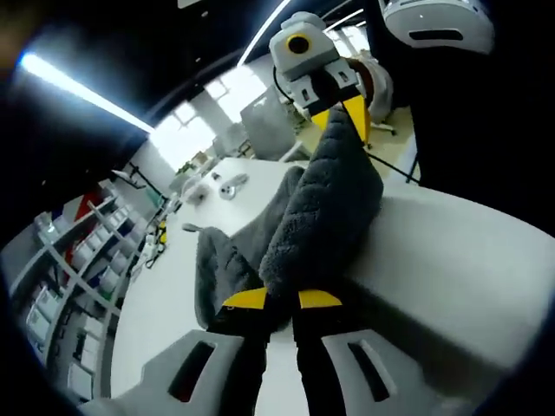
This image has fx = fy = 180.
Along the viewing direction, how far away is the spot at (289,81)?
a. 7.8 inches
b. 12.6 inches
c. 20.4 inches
a.
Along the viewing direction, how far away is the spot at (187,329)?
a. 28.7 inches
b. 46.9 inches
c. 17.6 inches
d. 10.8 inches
d.
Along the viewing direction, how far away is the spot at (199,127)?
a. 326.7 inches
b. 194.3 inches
b.
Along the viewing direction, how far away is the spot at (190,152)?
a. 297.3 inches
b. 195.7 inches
b.
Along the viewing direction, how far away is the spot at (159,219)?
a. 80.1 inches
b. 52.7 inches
b.
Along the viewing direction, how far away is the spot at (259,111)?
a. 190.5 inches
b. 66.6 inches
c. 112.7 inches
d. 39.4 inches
d.
